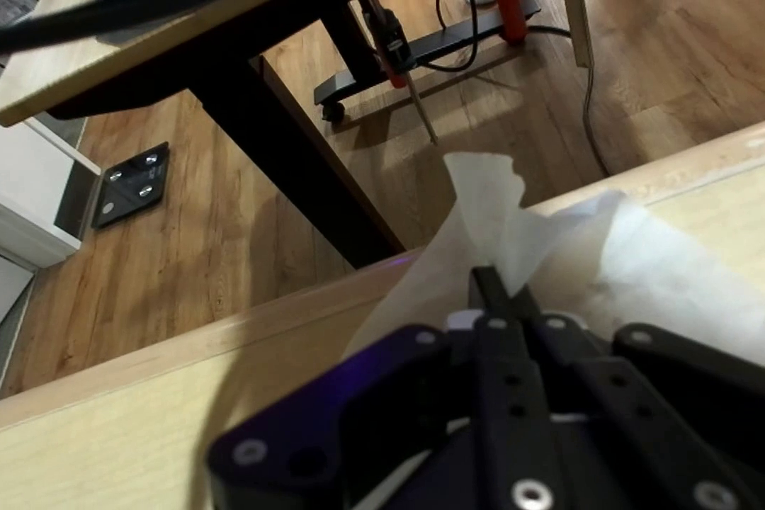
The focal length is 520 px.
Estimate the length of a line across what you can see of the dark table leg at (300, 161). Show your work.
Physical size ≈ 8.6 cm
Edge pixels: (274, 182), (326, 142)
Apparent size = √((326 - 274)² + (182 - 142)²) = 66 px
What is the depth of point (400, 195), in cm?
129.2
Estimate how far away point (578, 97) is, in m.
1.241
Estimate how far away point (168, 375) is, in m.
0.222
